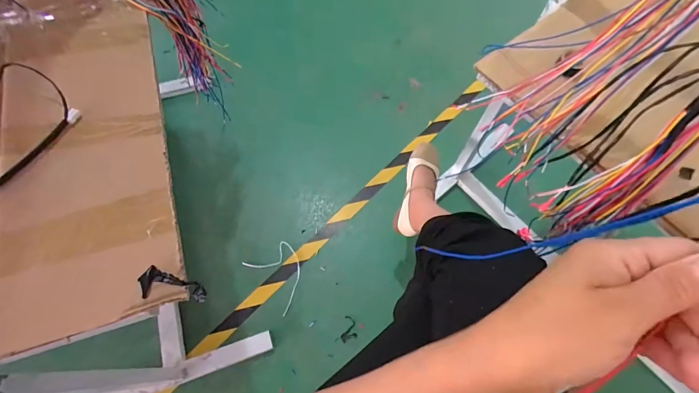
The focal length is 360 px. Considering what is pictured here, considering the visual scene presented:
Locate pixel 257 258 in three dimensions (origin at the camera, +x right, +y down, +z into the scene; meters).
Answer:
(-0.259, 0.175, 1.021)

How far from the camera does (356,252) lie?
1.046 metres

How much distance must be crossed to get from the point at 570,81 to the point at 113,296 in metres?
0.672

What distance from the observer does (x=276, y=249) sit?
1.028 metres

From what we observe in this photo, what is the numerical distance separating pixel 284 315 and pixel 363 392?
0.767 meters

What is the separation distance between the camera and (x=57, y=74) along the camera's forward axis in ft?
1.554

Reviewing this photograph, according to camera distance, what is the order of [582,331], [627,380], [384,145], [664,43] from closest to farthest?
1. [582,331]
2. [664,43]
3. [627,380]
4. [384,145]

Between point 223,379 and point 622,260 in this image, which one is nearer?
point 622,260

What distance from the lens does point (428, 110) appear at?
4.078ft

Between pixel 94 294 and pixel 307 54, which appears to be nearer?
pixel 94 294

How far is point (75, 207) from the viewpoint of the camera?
42.4cm

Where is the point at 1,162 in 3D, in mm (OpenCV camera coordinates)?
(-430, -43, 447)

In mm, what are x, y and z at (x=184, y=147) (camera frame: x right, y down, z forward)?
(-405, -120, 888)

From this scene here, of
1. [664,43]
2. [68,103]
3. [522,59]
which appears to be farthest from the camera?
[522,59]

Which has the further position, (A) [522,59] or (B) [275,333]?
(B) [275,333]

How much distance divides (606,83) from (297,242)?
80.9 centimetres

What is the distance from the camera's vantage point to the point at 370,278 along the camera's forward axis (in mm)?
1026

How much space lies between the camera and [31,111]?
20.24 inches

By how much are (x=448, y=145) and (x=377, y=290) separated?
0.550 meters

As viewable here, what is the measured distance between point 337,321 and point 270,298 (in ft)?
0.623

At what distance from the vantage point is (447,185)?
1.102 m

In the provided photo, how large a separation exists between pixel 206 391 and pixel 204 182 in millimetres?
521

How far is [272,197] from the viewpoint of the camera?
1.054m
